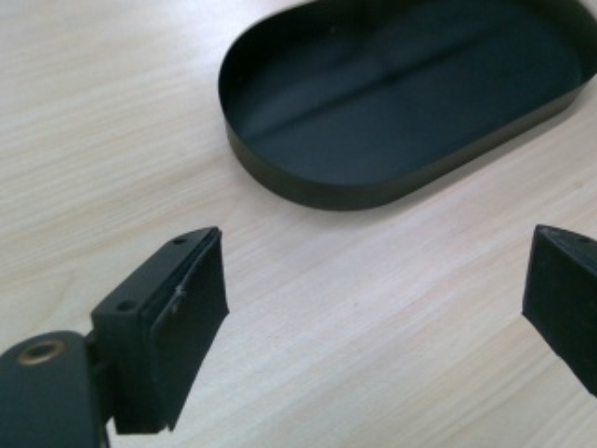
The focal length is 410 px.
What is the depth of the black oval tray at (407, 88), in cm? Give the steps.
True size ≈ 23.8 cm
Edges: (221, 105), (568, 105)
Size in pixels = 568 - 221 = 347 px
Depth = focal length * true size / size in pixels = 410 * 23.8 / 347 = 28.1 cm
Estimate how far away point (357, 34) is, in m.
0.32
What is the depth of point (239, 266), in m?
0.22
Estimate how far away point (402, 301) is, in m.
0.22
